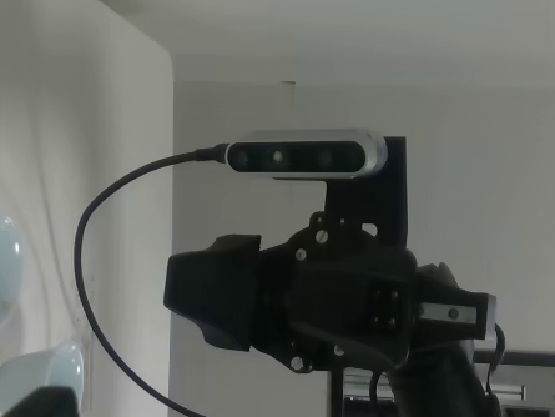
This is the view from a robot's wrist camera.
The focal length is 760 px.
> I need to know: is the point at (452, 154) over 300 cm from the camera?
A: No B: Yes
A: No
> Estimate the distance that separates the point at (452, 154) and the point at (91, 15).
A: 80.5 cm B: 142.3 cm
A: 80.5 cm
> The point at (367, 60) — depth?
A: 210.3 cm B: 296.4 cm C: 105.9 cm D: 149.2 cm
C: 105.9 cm
> Tell me how far it is between the point at (367, 60) and the point at (84, 111).
A: 13.5 cm B: 53.9 cm C: 27.0 cm
B: 53.9 cm
> what is distance between the point at (544, 237) and the point at (28, 65)
A: 103.4 cm B: 62.2 cm C: 172.0 cm D: 286.0 cm
A: 103.4 cm
> What's the depth to the point at (91, 15)?
A: 99.5 cm B: 155.7 cm C: 243.7 cm D: 63.6 cm
D: 63.6 cm
> Estimate the extra distance from the camera to the point at (480, 216) compared with the point at (28, 65).
A: 56.0 cm B: 39.3 cm C: 113.9 cm D: 79.9 cm
D: 79.9 cm
> please estimate depth for the point at (84, 111)
A: 432.2 cm B: 225.8 cm C: 61.7 cm D: 118.0 cm
C: 61.7 cm
